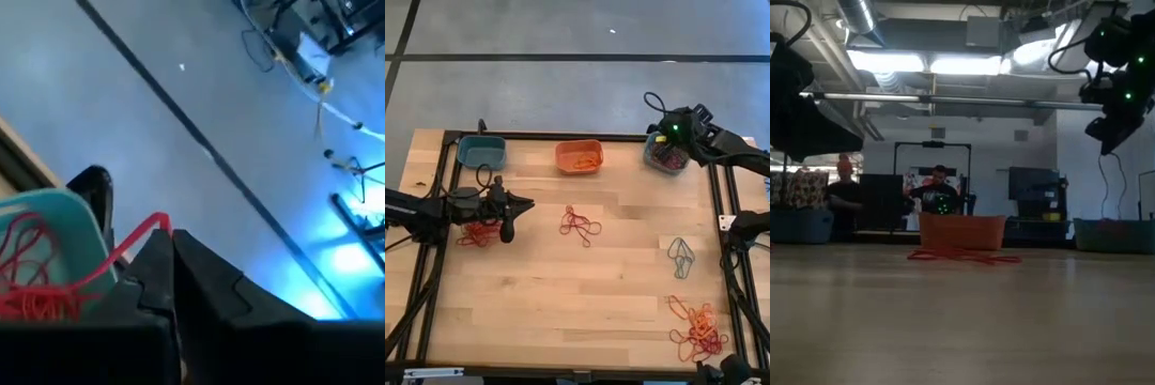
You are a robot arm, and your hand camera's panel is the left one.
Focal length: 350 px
Q: Tell me if the spot at (x=35, y=230) is farther away than the spot at (x=111, y=29).
A: No.
Q: What's the straight distance from the spot at (x=111, y=29) over to the spot at (x=206, y=189)? Answer in meters. No need to be exact.
A: 0.9
Q: Check the photo: how much farther is the spot at (x=206, y=189) than the spot at (x=37, y=48)? Answer in meters. No need to be exact.
A: 0.4
Q: Which is nearer in depth, the spot at (x=129, y=26) or the spot at (x=28, y=28)?
A: spot at (x=28, y=28)
